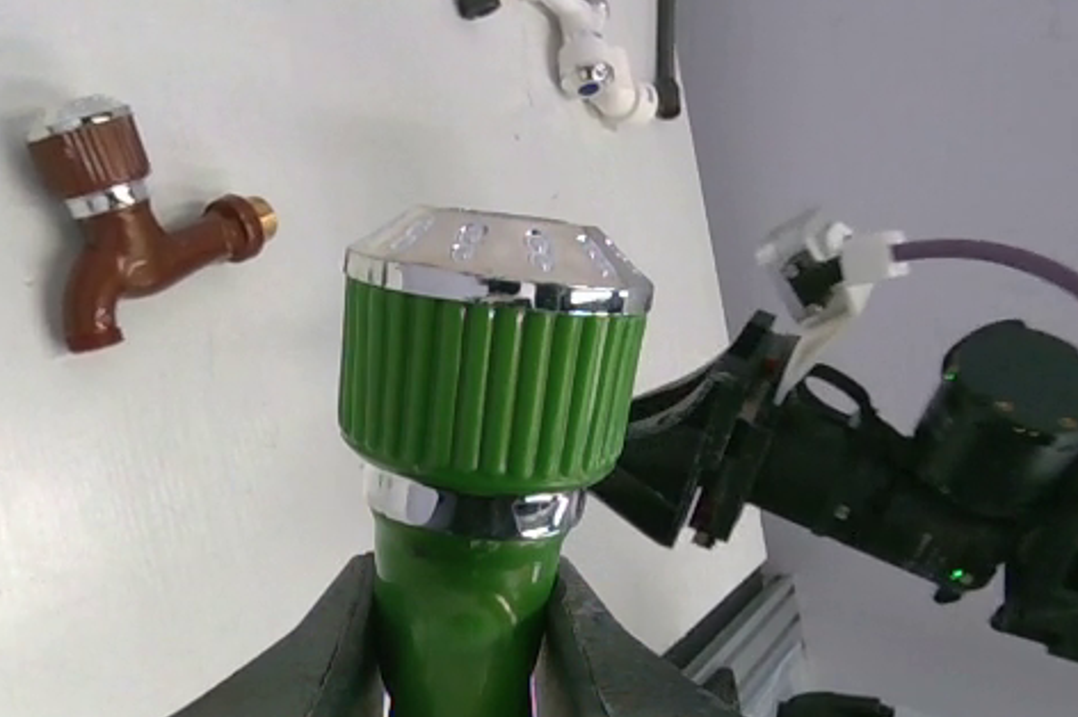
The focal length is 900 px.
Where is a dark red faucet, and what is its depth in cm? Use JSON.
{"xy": [90, 158], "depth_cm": 30.4}
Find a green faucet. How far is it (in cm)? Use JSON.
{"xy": [492, 341], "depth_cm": 9.8}
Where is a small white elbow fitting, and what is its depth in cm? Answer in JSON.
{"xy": [597, 76], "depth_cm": 62.6}
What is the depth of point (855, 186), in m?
0.813
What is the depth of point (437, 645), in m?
0.111
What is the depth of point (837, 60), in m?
0.799
